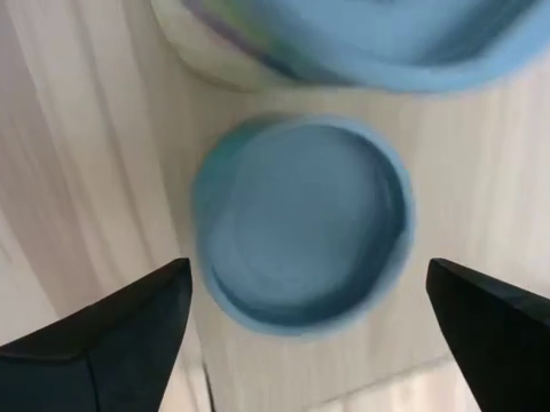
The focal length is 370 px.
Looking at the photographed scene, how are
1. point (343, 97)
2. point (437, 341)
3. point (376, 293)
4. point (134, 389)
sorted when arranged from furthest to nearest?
point (437, 341) > point (376, 293) > point (343, 97) > point (134, 389)

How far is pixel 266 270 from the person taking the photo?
0.482 ft

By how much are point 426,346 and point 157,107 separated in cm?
16.8

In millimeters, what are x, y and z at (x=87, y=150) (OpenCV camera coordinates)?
(-77, -23, 154)

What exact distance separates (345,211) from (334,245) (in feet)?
0.049

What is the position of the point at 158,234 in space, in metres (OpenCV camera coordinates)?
(-0.053, 0.013, 0.172)

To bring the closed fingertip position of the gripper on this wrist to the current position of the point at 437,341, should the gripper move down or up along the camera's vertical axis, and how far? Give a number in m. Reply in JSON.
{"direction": "down", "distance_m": 0.048}

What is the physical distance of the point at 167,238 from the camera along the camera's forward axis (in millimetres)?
173

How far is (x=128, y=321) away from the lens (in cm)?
6.9

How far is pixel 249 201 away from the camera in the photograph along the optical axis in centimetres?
14.0

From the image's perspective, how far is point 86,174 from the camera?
0.156 meters

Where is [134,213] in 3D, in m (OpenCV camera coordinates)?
(-0.062, 0.003, 0.166)

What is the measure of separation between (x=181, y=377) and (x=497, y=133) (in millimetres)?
192

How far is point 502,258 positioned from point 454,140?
70 millimetres

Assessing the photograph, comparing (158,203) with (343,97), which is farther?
(158,203)

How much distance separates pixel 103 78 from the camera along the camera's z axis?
0.149 m

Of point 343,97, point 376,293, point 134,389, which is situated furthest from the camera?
point 376,293

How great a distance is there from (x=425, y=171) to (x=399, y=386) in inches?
4.35

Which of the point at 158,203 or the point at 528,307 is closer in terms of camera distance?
the point at 528,307

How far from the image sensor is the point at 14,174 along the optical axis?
0.149 meters

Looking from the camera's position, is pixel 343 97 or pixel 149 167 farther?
pixel 149 167

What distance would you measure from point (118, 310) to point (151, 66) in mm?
114

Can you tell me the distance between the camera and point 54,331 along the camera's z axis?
6.3 centimetres

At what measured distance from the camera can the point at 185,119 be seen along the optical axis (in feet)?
0.530

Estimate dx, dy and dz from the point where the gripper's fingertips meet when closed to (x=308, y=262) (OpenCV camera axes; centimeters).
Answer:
(0.1, 0.4, 4.1)

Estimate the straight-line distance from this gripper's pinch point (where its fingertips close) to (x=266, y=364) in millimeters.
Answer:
68

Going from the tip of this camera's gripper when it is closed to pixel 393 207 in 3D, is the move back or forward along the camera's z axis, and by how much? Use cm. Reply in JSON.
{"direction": "forward", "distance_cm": 4.2}
